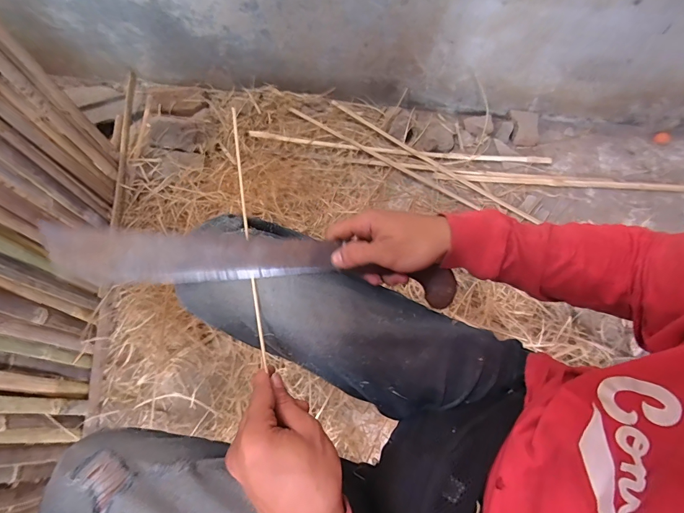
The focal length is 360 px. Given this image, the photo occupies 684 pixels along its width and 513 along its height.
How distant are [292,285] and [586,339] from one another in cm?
74.6

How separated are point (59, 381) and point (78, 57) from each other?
3.597ft

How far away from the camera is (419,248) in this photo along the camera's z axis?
36.3 centimetres

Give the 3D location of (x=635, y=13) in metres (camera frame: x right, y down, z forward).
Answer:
(0.687, -0.567, 0.840)

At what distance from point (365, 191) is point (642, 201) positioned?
0.760 metres

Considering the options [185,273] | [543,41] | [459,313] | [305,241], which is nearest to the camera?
[185,273]

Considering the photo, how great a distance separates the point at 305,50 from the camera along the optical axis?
1045mm

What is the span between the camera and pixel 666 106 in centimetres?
101.1

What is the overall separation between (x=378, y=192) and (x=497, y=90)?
0.463 meters

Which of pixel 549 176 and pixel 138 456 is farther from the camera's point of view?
pixel 549 176

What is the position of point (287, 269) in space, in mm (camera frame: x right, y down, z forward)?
(-57, 14, 376)

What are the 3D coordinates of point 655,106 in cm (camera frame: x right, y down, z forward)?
(88.7, -42.3, 101.6)

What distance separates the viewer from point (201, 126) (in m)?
1.081

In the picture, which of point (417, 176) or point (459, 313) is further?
point (417, 176)

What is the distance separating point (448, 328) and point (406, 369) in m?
0.069

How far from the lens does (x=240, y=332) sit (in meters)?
0.384

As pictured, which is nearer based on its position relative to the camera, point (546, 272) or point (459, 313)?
point (546, 272)

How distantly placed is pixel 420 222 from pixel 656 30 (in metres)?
0.990

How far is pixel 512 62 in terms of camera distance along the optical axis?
979 mm

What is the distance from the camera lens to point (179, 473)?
355 mm

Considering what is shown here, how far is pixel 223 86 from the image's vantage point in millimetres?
1227

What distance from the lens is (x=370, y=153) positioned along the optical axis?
1.055m

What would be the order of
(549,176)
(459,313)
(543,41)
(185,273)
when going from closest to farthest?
(185,273) → (459,313) → (543,41) → (549,176)
